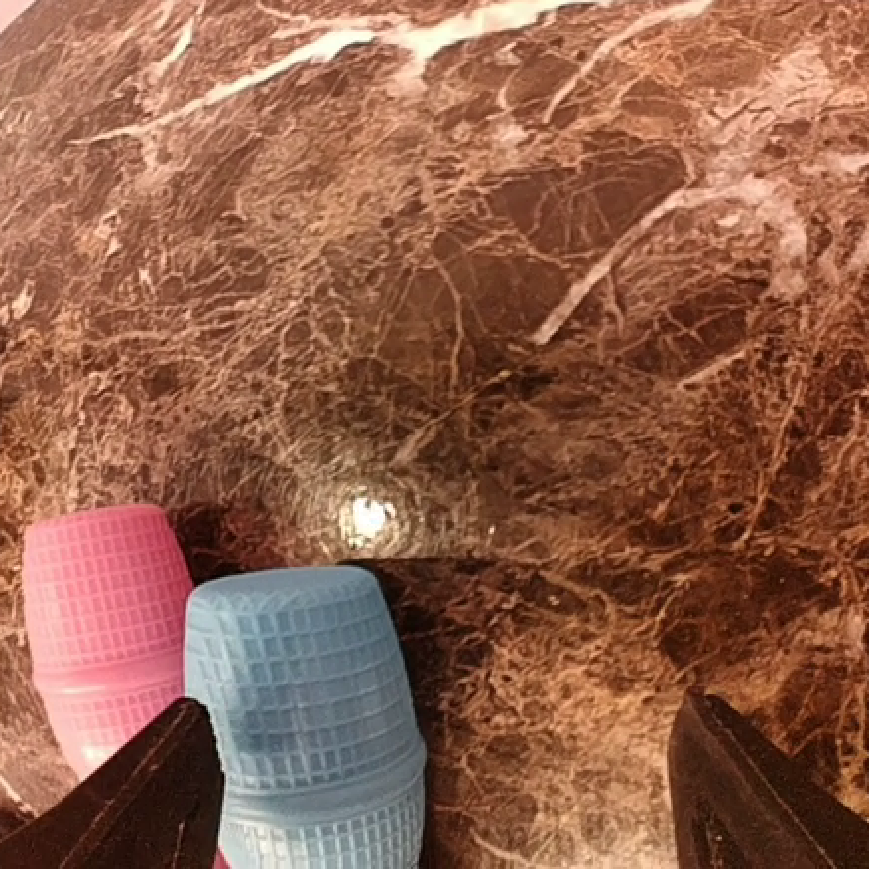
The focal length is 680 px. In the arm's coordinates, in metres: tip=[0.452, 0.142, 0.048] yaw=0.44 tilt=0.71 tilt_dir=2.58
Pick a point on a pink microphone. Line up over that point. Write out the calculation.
Pink microphone: at (108, 586)
Going straight down, the gripper lands at: (521, 681)
Error right in the image ≈ -0.079 m
Error up in the image ≈ 0.016 m
Image right, in the arm's axes = (cos(yaw), sin(yaw)) = (cos(0.44), sin(0.44)) = (0.905, 0.426)
Image up, in the arm's axes = (-sin(yaw), cos(yaw)) = (-0.426, 0.905)
Move = error right × image right + error up × image up = -0.079 × (0.905, 0.426) + 0.016 × (-0.426, 0.905) = (-0.078, -0.019) m
Goal = tip + move = (0.452, 0.142) + (-0.078, -0.019) = (0.374, 0.123) m
Length of the move = √((-0.078)² + (-0.019)²) = 0.080 m
Lined up to begin with (within 0.02 m)? 0.080 ≥ 0.02, so no
